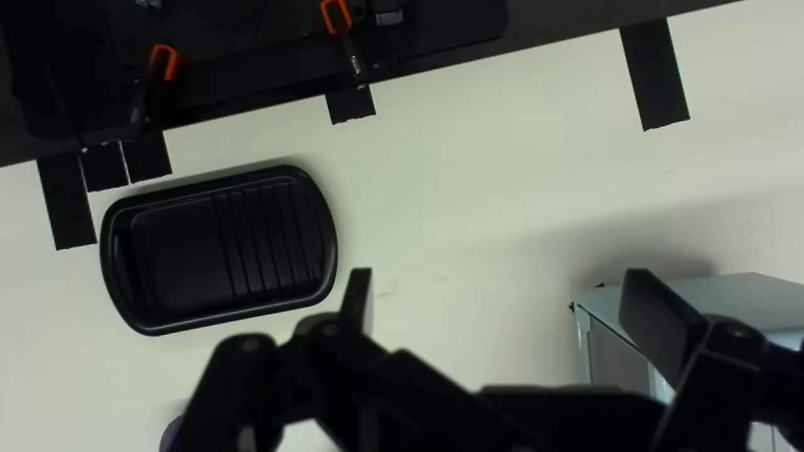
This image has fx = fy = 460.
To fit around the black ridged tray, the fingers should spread 6 inches.
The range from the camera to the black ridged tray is 20 inches.
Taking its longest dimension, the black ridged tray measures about 10 inches.
